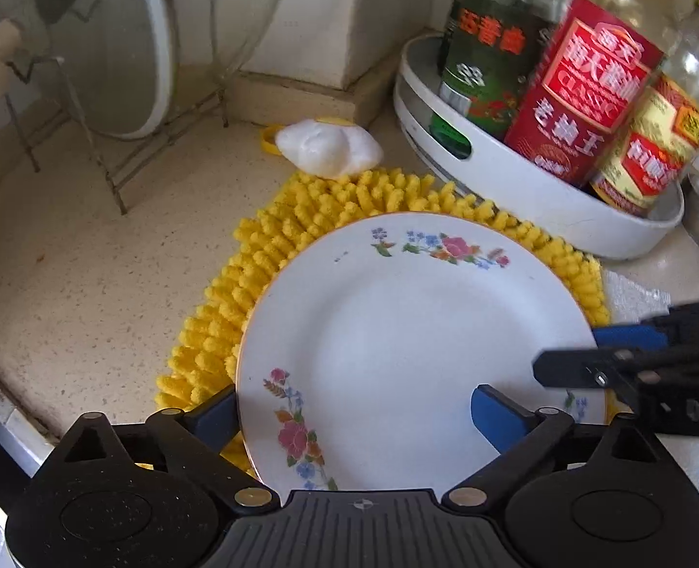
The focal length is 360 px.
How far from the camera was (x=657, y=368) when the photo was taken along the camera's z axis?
3.37 inches

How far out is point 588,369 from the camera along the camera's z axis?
0.12 m

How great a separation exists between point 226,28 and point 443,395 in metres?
0.25

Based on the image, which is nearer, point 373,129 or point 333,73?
point 333,73

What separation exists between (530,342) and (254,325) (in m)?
0.13

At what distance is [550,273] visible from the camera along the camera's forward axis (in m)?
0.17

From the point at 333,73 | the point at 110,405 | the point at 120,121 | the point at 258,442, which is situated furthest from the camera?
the point at 333,73

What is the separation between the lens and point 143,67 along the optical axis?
146 mm

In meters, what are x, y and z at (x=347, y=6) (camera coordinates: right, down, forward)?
(-0.003, -0.179, 0.186)

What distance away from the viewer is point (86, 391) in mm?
152

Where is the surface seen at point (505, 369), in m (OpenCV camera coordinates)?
(0.072, 0.039, 0.157)

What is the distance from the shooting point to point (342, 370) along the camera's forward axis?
155 mm

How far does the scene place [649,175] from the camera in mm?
165

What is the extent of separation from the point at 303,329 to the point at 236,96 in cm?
20.6

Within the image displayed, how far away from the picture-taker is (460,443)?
14.2 centimetres

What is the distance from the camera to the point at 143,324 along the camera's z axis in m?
0.17

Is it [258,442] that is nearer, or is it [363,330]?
[258,442]

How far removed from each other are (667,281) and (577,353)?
0.23 metres

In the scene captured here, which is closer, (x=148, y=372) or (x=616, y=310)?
(x=148, y=372)

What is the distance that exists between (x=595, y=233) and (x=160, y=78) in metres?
0.27

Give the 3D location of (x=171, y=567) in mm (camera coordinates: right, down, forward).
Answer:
(-28, 42, 38)

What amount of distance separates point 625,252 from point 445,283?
6.35 inches

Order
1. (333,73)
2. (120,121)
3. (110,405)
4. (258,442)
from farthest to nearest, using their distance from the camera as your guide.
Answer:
(333,73) → (120,121) → (110,405) → (258,442)
